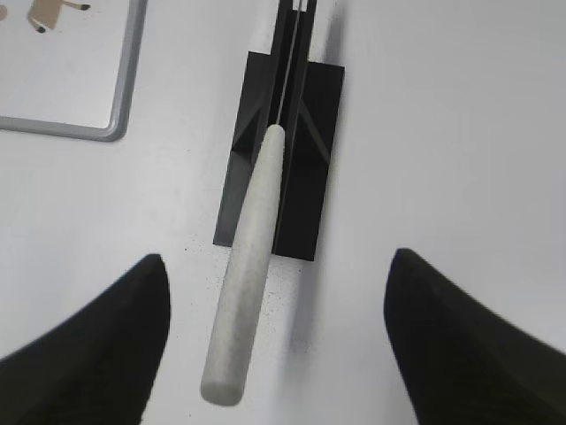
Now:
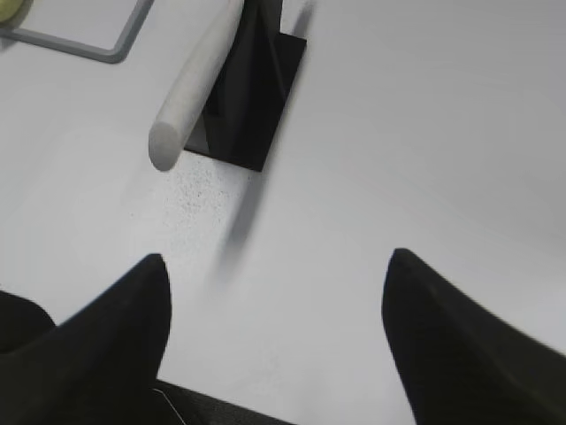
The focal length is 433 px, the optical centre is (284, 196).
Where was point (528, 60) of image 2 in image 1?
out of view
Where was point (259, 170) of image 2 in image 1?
[311, 259]
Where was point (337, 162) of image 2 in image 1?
[402, 233]
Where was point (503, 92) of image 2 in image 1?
out of view
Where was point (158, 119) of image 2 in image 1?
[207, 377]
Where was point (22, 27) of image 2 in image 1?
out of view
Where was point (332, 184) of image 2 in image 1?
hidden
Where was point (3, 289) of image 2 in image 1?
out of view
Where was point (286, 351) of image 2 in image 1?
out of view
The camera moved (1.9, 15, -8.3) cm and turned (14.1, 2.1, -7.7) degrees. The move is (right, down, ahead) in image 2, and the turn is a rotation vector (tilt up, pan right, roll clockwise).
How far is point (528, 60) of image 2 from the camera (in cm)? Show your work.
Same point in image 1: out of view, so can't triangulate
Depth ≈ 45.4 cm
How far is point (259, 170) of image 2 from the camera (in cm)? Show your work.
Same point in image 1: (311, 259)
Lens distortion: small
Without the rotation = (311, 259) rotated by (-14.1, -2.1, 7.7) degrees = (280, 376)
Disparity in y = 376 − 170 = 206 px
Pixels from centre = 376 − 196 = 180 px
Depth = (focal length × move down − pixels from centre × move ahead) / disparity = (433 × 15 − 180 × (-8.3)) / 206 = (6495 − (-1494)) / 206 = 7989 / 206 = 38.8 cm
